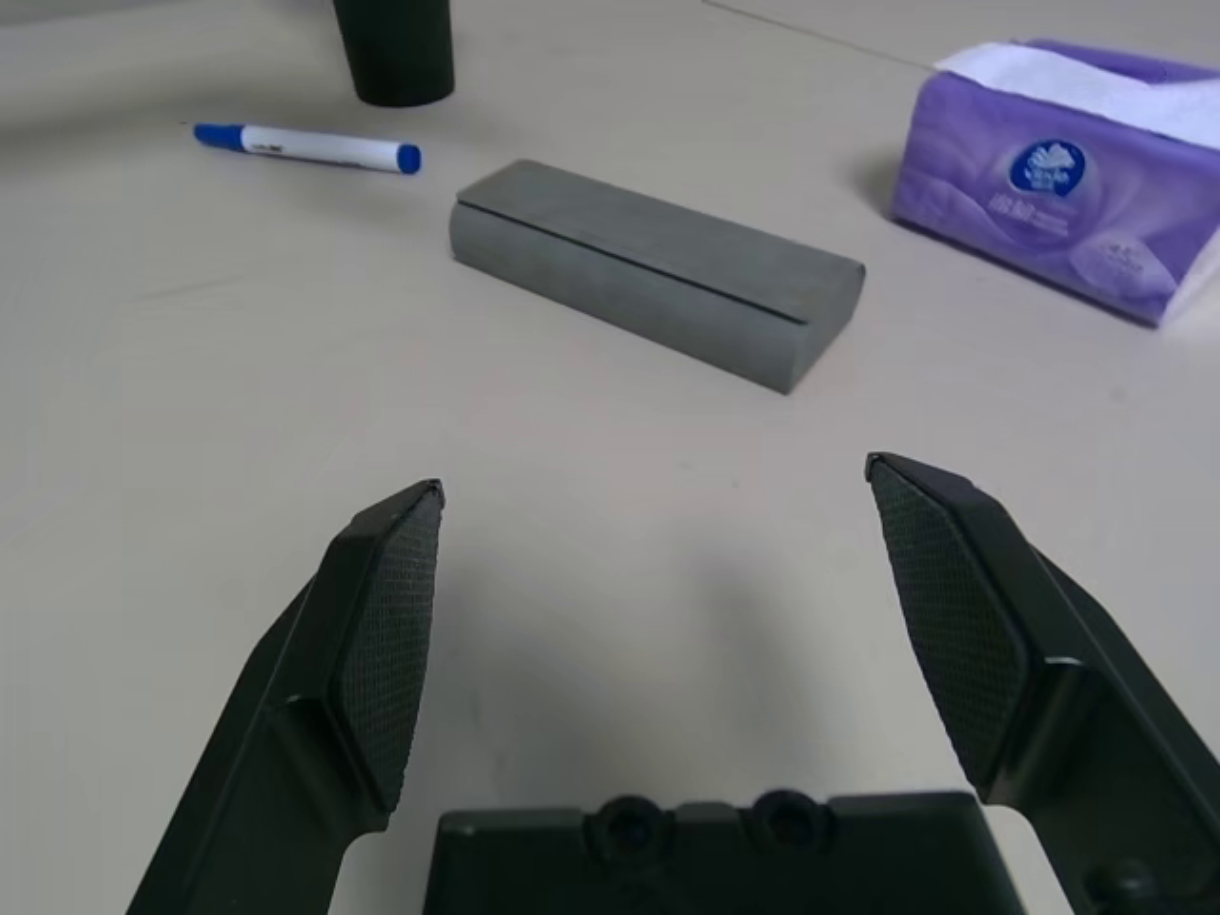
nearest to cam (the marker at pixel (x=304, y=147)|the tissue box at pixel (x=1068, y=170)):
tissue box
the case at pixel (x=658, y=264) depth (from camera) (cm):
27.1
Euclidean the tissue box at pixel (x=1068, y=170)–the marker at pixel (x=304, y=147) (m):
0.357
